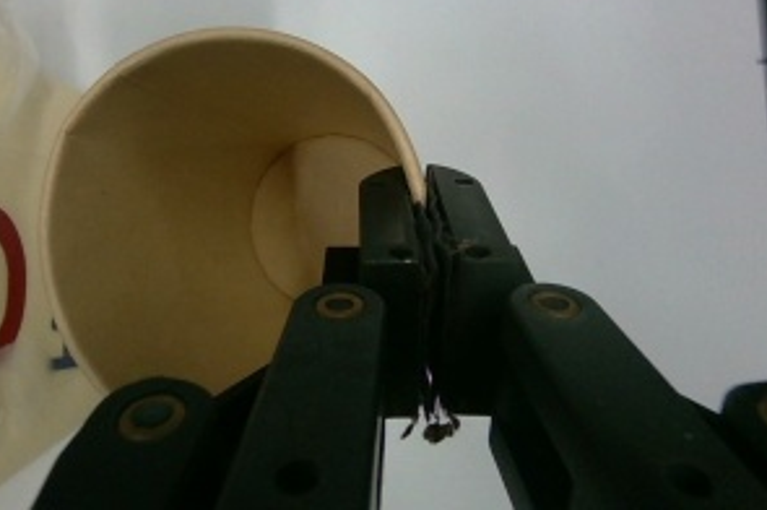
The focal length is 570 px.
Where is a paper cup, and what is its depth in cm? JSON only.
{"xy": [230, 134], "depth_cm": 16.9}
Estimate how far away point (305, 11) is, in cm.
24.1
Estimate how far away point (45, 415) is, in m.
0.18
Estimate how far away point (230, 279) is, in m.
0.18
